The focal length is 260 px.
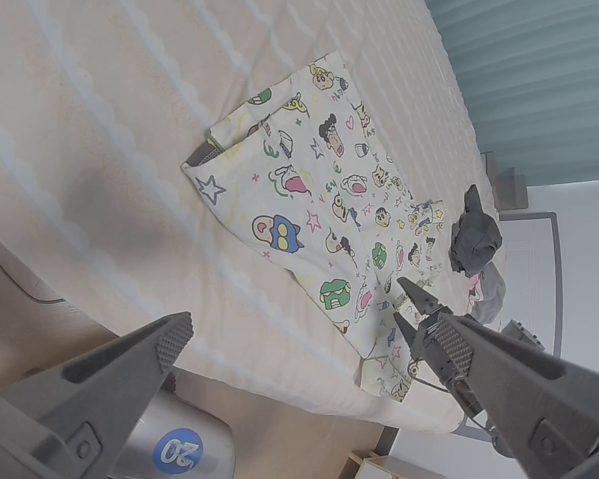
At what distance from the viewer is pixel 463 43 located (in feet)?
3.370

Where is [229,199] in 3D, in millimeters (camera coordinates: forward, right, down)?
(222, -61, -34)

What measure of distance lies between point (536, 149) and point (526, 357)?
214.6cm

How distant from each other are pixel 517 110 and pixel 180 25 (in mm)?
1880

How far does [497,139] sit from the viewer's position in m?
1.449

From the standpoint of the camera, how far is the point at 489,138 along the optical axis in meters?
1.485

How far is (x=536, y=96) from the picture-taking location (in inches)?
40.83

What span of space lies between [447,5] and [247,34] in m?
1.429

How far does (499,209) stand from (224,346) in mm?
2127

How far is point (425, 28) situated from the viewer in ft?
2.453

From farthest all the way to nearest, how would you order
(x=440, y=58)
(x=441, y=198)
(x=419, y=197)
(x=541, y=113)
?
(x=541, y=113), (x=440, y=58), (x=441, y=198), (x=419, y=197)

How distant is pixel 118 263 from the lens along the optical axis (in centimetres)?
19.1

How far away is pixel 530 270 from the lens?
1.300 metres

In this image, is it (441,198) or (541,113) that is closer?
(441,198)

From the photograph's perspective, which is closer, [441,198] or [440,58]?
[441,198]

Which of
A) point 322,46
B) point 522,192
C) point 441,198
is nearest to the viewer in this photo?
point 322,46

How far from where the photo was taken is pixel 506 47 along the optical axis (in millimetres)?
912

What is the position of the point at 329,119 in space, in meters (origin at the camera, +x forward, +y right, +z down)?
(0.336, 0.041, -0.165)

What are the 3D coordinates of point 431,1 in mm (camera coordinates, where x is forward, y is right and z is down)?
(908, 700, -1225)

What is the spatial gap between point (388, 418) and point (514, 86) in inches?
69.17

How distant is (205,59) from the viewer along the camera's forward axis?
216mm

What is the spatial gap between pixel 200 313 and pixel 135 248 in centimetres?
8.7

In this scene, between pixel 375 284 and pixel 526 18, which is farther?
pixel 526 18
